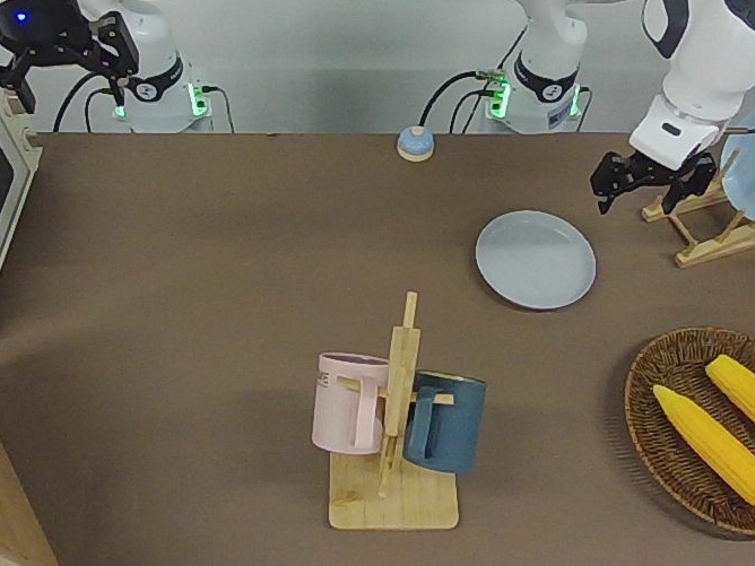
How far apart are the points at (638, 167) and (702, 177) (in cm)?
9.6
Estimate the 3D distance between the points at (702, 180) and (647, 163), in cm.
10.3
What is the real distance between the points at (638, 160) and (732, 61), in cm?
18.8
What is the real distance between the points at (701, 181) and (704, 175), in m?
0.011
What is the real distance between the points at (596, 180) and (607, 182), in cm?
2.7
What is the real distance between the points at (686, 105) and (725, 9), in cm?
11.3
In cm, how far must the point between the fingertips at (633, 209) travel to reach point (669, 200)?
4.8
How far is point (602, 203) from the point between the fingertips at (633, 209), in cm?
5.6
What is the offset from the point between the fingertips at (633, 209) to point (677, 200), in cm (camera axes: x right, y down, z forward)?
4.9, -1.0, -2.9
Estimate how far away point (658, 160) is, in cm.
78.7
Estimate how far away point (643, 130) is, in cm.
79.2
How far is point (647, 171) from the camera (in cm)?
89.0
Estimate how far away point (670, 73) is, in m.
0.789
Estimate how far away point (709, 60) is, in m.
0.720
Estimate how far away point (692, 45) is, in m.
0.733
